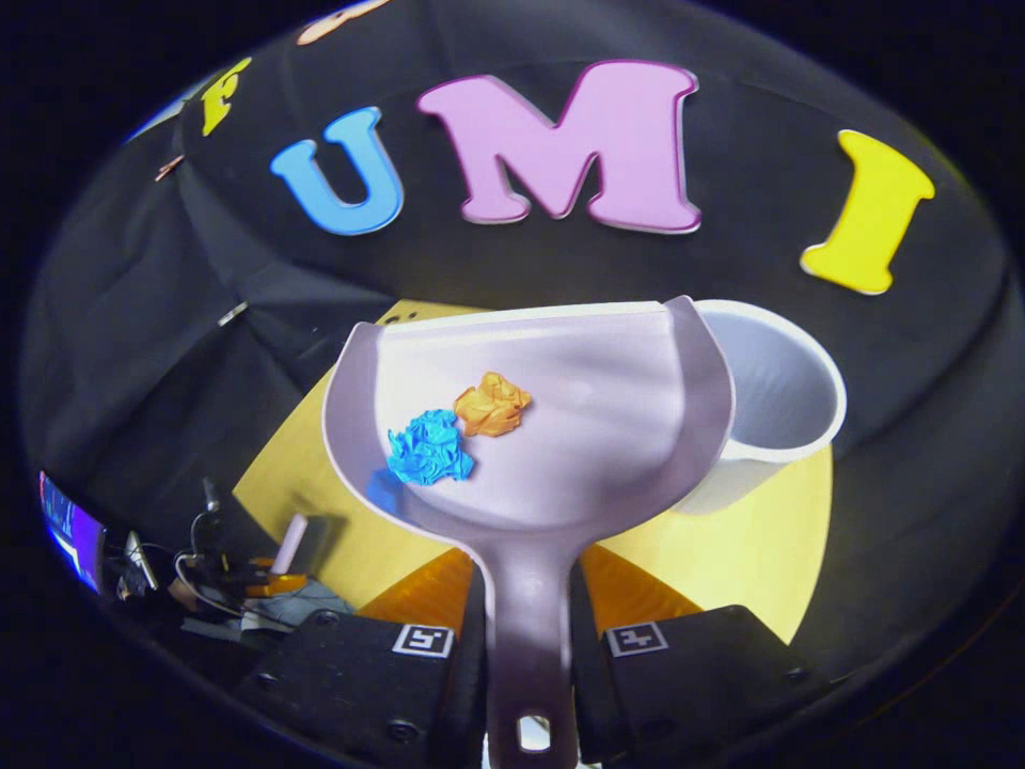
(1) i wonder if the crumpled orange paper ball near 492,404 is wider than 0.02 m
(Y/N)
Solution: Y
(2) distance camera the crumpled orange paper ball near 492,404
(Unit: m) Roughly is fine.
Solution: 0.18
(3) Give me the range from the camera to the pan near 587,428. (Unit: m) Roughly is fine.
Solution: 0.17
